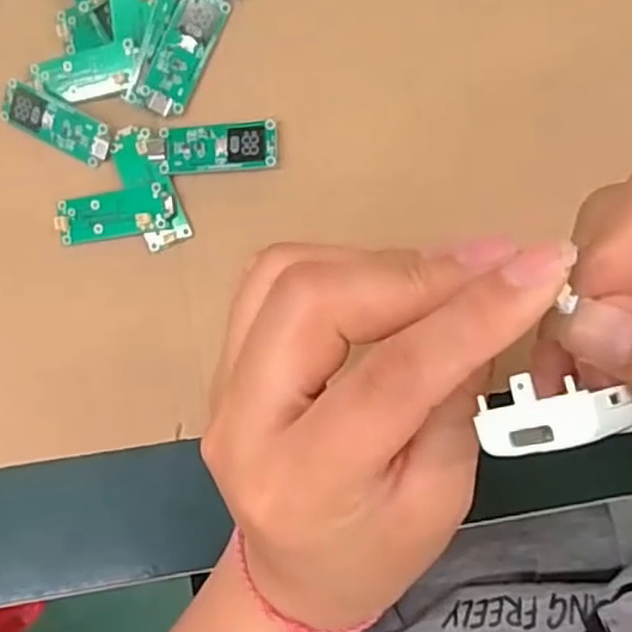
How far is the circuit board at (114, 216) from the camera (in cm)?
29.9
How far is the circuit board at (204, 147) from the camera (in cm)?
29.0
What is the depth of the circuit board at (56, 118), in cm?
30.1
